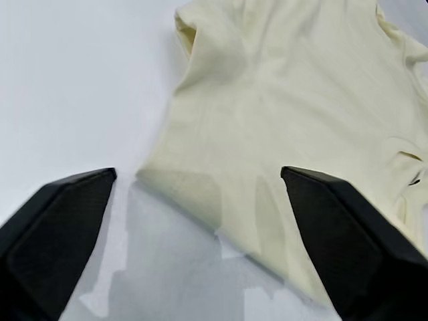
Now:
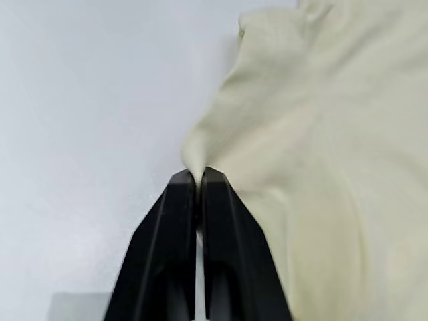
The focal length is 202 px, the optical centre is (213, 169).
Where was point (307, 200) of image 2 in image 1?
[190, 111]
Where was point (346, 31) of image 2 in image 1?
out of view
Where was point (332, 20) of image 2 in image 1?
out of view
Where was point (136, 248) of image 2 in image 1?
on the gripper
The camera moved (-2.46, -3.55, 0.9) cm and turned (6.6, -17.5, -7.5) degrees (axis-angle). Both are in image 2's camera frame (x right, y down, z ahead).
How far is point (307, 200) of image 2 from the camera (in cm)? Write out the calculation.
Match in image 1: (190, 111)
Lens distortion: small
Corrected for the turn = (190, 111) rotated by (-6.6, 17.5, 7.5) degrees = (258, 136)
Shift in y = 136 - 200 = -64 px
Pixels from centre = 136 - 169 = -33 px
Depth = (focal length * move down - pixels from centre * move ahead) / shift = (202 * (-3.55) - (-33) * 0.9) / (-64) = (-717.1 - (-29.7)) / (-64) = -687.4 / (-64) = 10.7 cm
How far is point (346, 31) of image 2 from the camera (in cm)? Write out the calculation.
Match in image 1: out of view, so can't triangulate
Depth by eye ~ 15.8 cm
